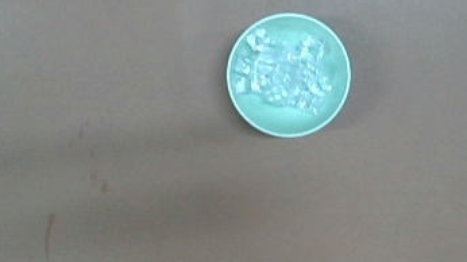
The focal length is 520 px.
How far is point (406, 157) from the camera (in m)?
0.63
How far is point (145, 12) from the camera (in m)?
0.61
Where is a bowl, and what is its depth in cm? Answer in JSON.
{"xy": [278, 120], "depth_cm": 59.8}
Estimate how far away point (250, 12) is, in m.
0.61
